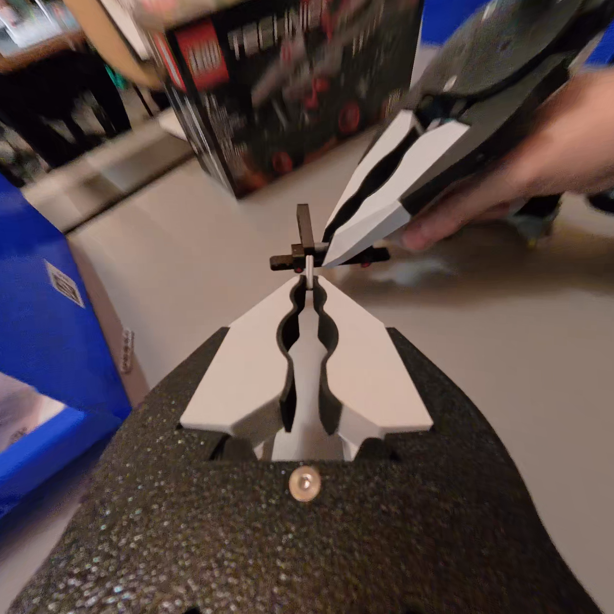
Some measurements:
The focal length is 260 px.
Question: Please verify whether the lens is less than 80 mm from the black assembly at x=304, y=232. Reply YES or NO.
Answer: NO

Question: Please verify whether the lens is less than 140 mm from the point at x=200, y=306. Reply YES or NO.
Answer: NO

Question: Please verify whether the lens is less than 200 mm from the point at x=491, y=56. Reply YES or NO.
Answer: YES

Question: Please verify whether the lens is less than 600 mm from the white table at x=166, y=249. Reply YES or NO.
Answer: YES

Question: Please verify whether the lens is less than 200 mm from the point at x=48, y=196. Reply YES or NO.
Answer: NO

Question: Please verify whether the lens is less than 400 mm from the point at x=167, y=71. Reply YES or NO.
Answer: YES

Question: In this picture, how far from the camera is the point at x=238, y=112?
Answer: 237 mm

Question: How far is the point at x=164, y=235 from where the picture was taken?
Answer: 283 mm

